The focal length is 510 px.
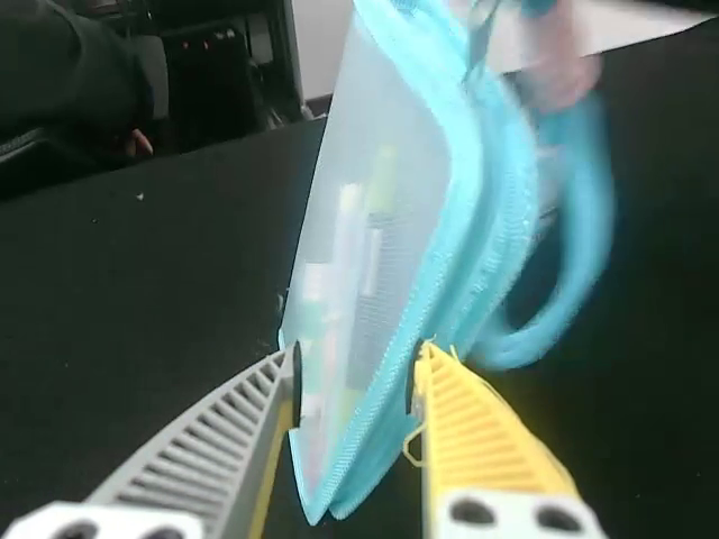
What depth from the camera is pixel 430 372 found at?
11.8cm

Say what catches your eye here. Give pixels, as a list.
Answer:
- blue loop strap [574,258]
- pouch [383,258]

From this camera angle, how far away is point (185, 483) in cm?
8.3

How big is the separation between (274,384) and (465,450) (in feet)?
0.143

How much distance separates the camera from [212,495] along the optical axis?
0.082 metres

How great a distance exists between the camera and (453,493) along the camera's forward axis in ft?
0.255

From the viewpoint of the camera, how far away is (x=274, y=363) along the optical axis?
12.2cm

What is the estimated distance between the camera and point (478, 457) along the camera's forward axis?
91mm

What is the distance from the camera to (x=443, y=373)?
11.7 centimetres

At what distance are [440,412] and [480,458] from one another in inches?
0.60

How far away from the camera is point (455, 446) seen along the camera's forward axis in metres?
0.095

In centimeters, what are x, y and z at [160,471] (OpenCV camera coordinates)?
(-3.3, 3.3, 8.4)

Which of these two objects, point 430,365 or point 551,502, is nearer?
point 551,502

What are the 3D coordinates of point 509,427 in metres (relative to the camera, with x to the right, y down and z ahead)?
(0.029, 0.030, 0.098)

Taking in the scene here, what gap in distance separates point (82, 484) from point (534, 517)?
0.286 m

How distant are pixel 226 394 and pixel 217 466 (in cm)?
2.1
